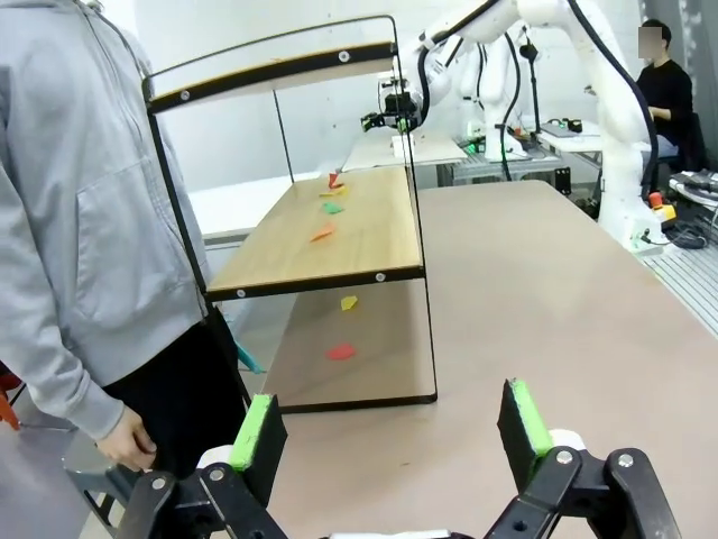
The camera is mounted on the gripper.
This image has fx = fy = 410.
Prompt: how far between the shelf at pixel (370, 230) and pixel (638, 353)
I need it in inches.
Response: 14.0 inches

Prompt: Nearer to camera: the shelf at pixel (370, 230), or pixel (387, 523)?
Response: pixel (387, 523)

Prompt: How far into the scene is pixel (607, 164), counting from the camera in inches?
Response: 33.6 inches

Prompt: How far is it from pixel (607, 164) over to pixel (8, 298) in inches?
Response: 46.0 inches

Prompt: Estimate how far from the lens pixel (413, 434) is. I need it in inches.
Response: 14.7 inches

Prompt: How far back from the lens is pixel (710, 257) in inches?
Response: 31.1 inches

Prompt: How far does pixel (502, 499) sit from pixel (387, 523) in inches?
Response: 3.8 inches

